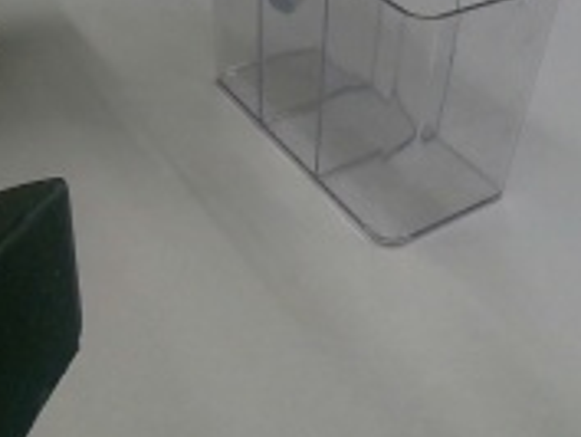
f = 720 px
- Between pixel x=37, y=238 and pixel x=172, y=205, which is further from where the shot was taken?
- Pixel x=172, y=205
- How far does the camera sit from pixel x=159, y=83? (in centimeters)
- Roughly 31.2 centimetres
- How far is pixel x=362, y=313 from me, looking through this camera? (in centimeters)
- Roughly 22.2 centimetres
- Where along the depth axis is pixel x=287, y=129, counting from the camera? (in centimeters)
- Roughly 27.1 centimetres
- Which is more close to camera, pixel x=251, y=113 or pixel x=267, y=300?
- Pixel x=267, y=300
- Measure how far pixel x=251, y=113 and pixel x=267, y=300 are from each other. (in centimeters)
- Roughly 9.7 centimetres
